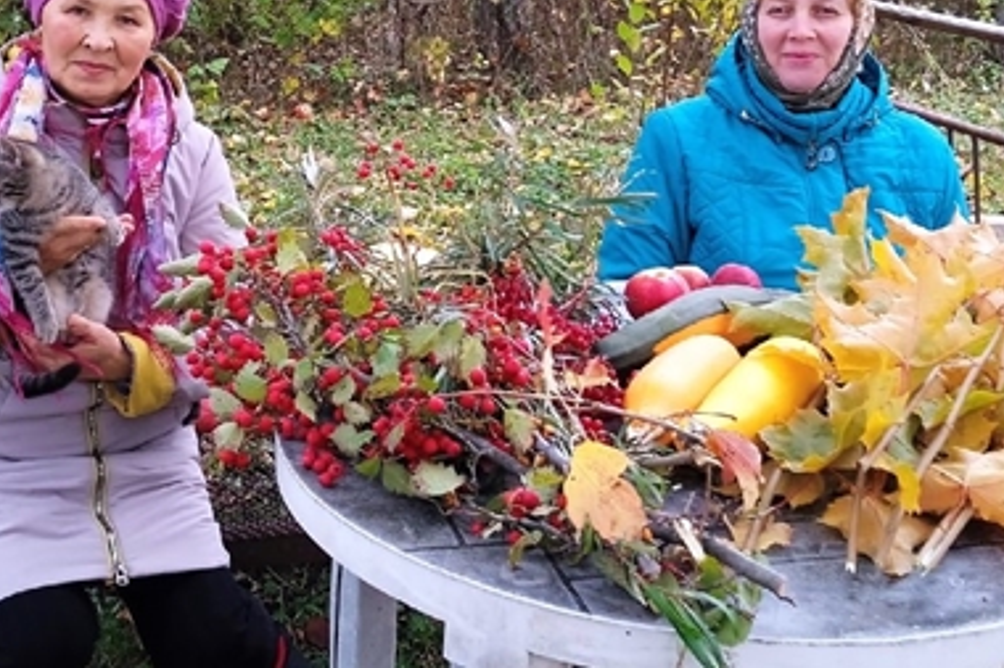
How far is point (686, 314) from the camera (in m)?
1.852
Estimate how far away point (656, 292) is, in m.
2.004
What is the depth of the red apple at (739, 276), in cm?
210.0
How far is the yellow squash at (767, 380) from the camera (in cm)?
166.7
